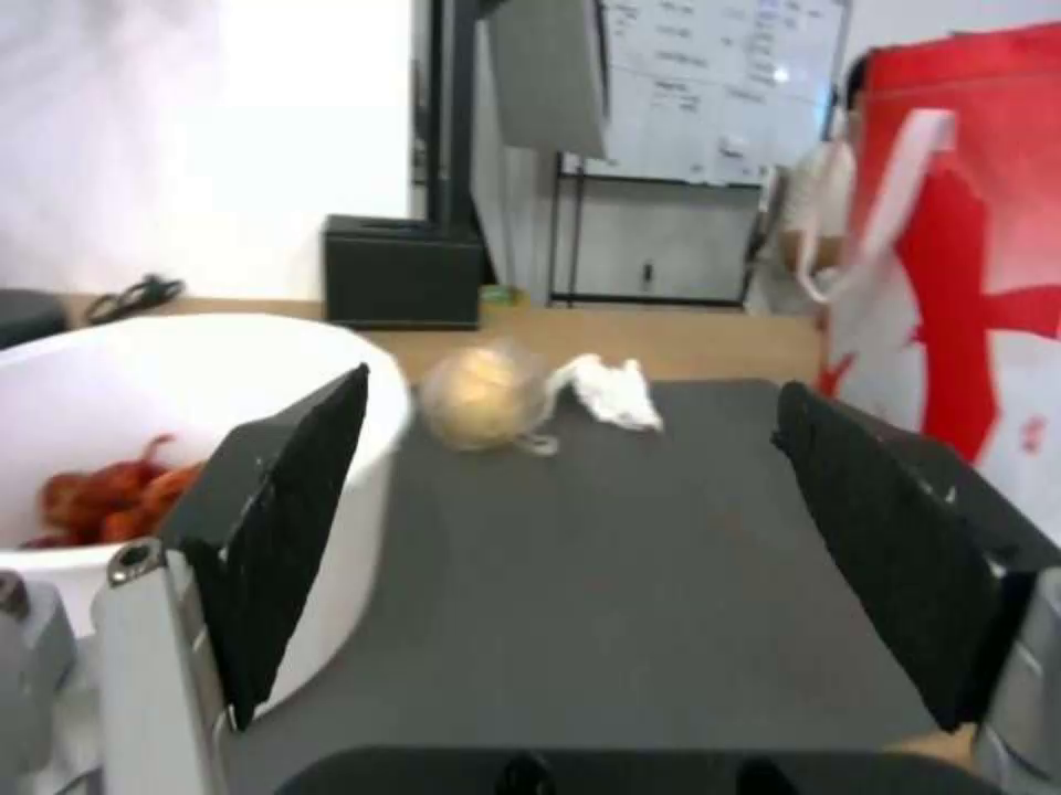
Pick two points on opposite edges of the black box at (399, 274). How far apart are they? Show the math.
Real size ≈ 19.6 cm
Opposite edges: (323, 270), (480, 280)
Size in pixels = √((480 − 323)² + (280 − 270)²) = 157 px
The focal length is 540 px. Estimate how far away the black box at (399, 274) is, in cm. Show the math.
Depth = focal length × real size / size in pixels = 540 × 19.6 / 157 = 67.4 cm
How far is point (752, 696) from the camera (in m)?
0.290
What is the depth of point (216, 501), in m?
0.084
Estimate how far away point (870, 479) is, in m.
0.094
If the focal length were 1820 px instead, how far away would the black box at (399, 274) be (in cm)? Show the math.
Depth = focal length × real size / size in pixels = 1820 × 19.6 / 157 = 227.2 cm
